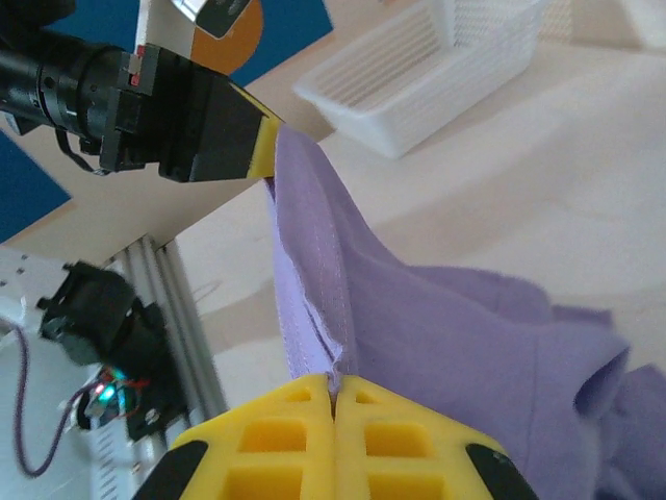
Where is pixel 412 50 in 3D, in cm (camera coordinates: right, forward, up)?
(15.1, 75.0, 36.8)

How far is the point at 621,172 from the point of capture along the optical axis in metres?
0.43

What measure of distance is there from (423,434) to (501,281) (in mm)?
352

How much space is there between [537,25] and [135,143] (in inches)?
23.56

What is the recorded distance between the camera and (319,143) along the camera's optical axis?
73.3cm

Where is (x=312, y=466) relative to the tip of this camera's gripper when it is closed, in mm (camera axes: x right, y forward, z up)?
(-4, -36, 3)

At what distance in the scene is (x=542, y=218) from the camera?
16.97 inches

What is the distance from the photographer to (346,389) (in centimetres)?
8.3

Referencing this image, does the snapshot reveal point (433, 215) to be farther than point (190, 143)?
Yes

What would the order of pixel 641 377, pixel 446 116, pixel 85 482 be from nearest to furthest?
pixel 641 377 → pixel 85 482 → pixel 446 116

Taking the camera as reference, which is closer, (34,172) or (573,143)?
(573,143)

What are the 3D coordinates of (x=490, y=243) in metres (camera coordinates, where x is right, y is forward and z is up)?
(0.170, 0.435, 0.007)

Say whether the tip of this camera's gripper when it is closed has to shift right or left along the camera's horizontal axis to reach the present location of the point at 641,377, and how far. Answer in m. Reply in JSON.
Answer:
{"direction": "right", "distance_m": 0.224}

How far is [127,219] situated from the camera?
71.9 cm

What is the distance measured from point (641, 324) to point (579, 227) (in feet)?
0.38

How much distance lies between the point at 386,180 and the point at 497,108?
0.20 metres

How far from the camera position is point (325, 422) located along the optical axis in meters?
0.07

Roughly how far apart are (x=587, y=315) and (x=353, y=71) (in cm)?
55.8

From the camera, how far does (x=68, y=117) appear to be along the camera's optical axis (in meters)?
0.23

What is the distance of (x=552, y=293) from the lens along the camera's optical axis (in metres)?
0.37

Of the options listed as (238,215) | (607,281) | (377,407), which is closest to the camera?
(377,407)

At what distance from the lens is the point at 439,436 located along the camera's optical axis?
2.58 inches

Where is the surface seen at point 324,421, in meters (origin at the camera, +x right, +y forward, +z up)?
(-0.001, 0.069, -0.029)

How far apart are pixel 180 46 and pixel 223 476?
0.24 meters

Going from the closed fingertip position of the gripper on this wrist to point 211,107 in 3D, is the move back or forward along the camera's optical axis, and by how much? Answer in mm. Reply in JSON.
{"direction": "forward", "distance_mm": 127}

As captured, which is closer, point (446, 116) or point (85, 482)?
point (85, 482)

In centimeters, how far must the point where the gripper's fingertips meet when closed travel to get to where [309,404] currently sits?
1.9
